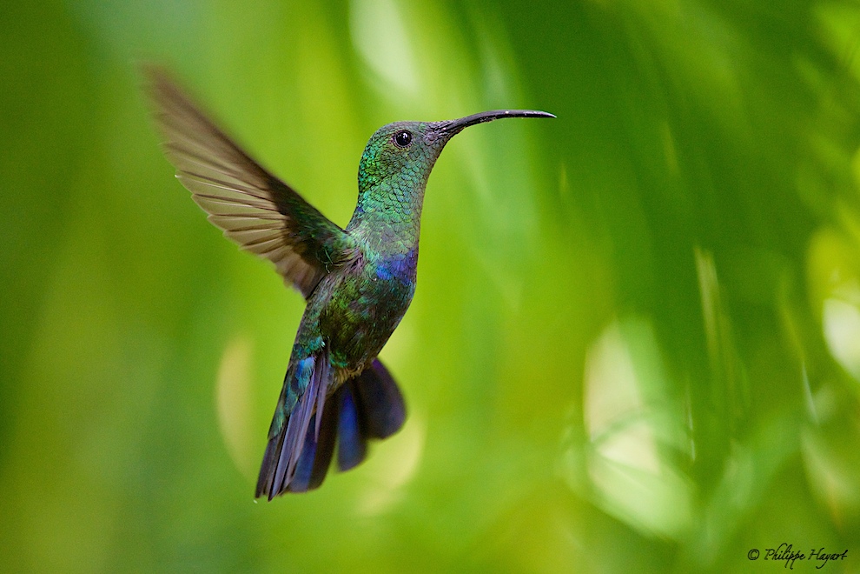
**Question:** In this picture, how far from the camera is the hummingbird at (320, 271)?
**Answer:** The depth is 24cm.

